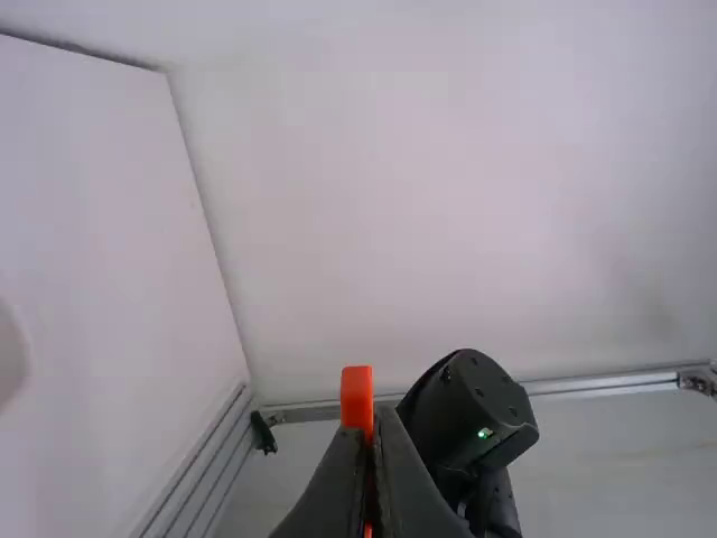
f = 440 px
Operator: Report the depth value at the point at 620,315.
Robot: 91.0 cm.
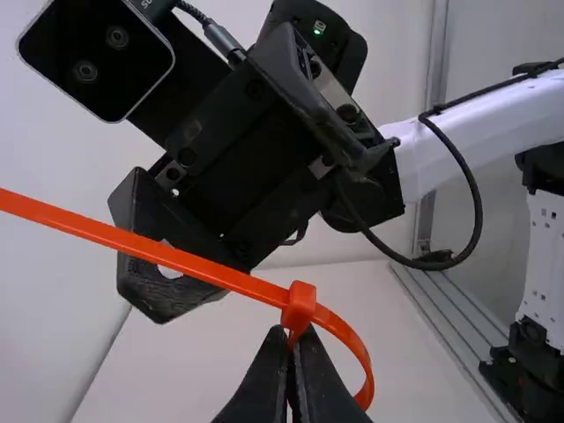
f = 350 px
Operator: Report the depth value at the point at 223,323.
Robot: 77.1 cm.
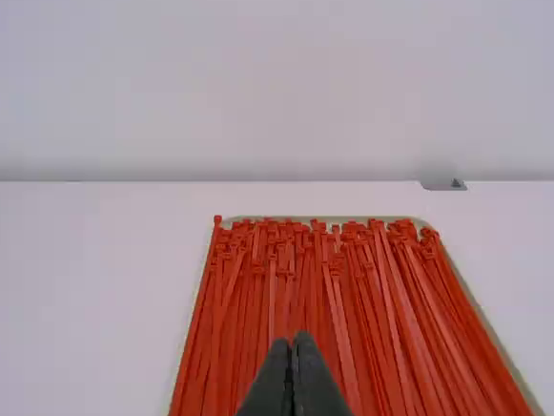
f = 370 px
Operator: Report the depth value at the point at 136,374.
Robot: 28.8 cm.
